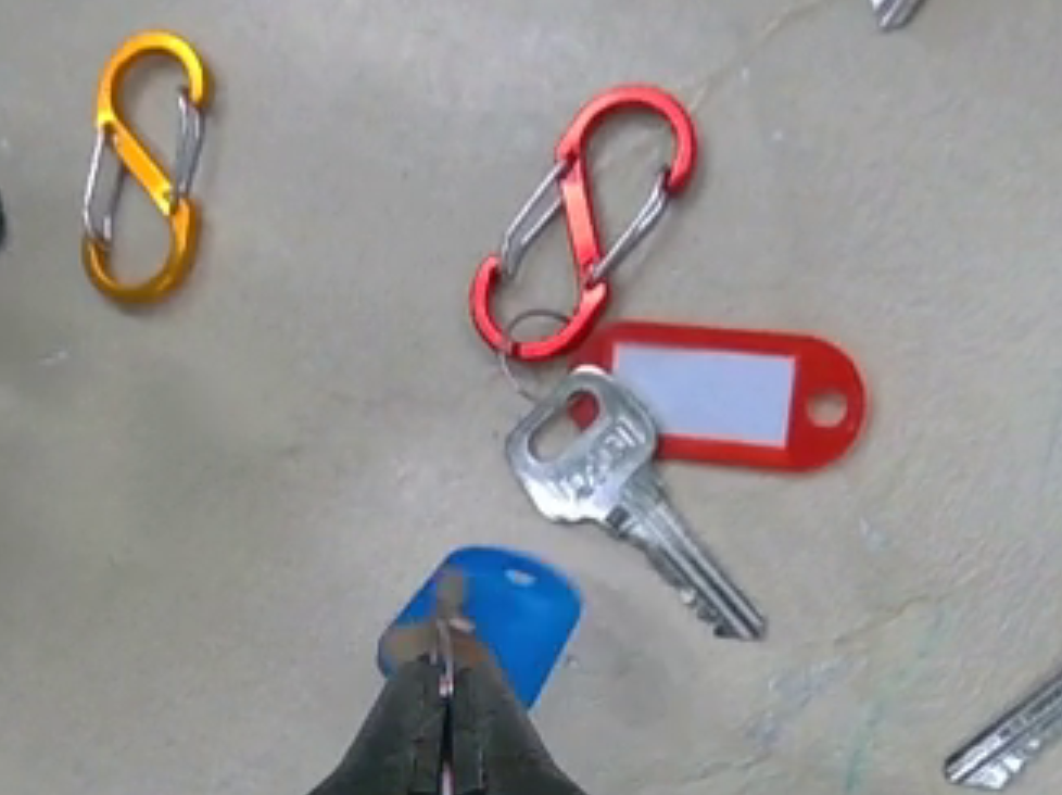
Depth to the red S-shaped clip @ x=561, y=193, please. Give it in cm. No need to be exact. 22 cm
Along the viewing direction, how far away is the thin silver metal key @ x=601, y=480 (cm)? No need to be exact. 22 cm
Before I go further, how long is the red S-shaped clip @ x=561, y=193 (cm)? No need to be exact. 5 cm
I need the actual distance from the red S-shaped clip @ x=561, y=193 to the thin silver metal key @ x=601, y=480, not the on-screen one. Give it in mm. 51 mm
